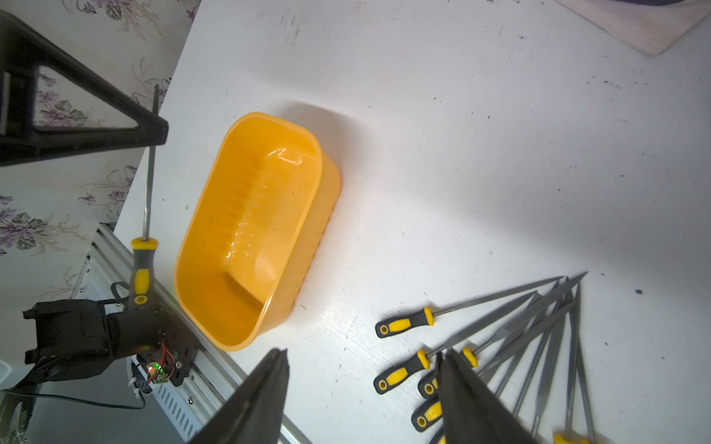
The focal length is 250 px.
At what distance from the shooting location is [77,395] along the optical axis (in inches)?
19.37

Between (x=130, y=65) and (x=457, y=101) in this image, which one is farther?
(x=130, y=65)

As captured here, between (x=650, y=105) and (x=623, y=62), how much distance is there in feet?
0.14

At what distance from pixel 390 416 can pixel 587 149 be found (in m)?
0.30

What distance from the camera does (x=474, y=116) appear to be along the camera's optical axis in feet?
0.86

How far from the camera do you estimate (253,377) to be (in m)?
0.07

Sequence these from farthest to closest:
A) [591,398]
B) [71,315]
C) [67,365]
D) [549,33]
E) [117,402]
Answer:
[117,402], [71,315], [67,365], [549,33], [591,398]

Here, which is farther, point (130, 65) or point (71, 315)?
point (130, 65)

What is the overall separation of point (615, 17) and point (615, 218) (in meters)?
0.17

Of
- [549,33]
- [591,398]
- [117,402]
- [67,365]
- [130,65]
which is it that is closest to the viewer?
[591,398]

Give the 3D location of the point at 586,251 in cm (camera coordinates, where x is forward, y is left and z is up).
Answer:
(21.1, -19.6, -2.4)

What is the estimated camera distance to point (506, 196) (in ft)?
0.79

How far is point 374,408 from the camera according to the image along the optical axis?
0.27 metres

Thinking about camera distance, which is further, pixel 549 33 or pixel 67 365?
pixel 67 365

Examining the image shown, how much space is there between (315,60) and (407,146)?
0.20m

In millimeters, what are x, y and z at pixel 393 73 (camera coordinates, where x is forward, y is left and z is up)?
(309, -47, 172)

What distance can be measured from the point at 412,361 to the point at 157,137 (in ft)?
0.91

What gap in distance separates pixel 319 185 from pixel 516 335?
0.22 metres

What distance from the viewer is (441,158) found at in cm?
27.2

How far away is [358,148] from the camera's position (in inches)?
12.40

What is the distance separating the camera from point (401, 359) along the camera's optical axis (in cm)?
26.1

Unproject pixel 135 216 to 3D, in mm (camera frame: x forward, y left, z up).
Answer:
(499, 437, 9)

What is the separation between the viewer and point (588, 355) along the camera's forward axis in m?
0.20
